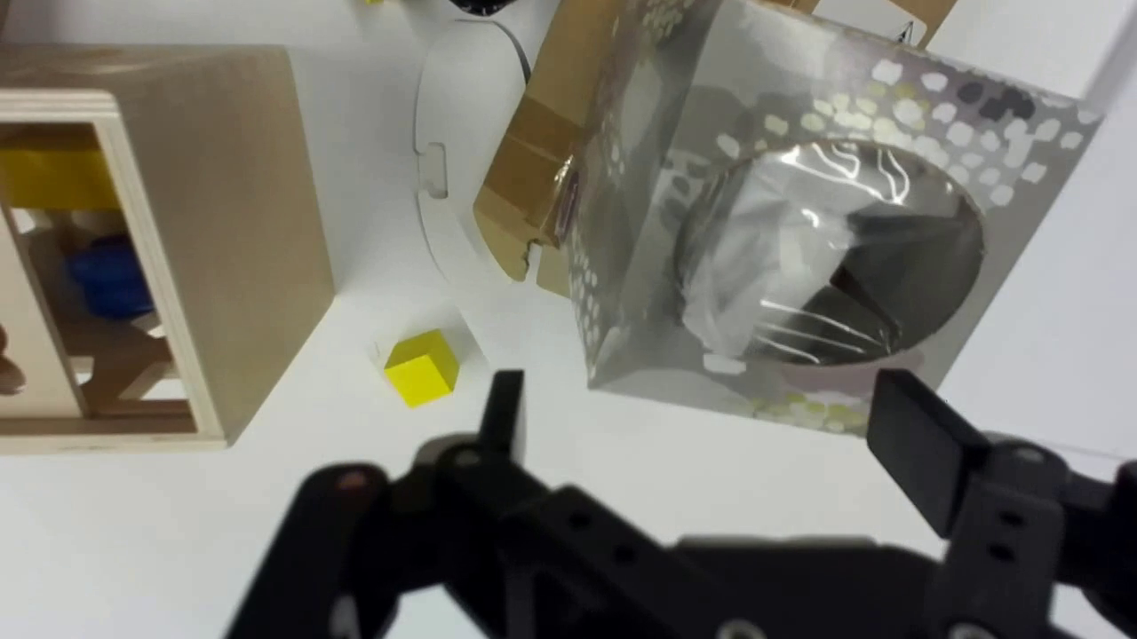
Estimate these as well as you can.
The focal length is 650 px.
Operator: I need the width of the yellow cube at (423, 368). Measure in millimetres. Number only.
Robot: 38
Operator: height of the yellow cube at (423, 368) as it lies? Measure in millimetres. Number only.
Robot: 29
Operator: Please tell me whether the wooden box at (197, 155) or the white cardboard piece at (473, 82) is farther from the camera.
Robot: white cardboard piece
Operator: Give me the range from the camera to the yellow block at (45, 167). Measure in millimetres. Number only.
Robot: 296
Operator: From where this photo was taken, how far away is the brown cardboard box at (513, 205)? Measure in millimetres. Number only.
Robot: 298
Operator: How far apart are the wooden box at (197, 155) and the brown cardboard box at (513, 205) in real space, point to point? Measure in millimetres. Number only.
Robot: 125
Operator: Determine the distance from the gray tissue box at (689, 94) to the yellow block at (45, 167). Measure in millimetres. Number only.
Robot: 300
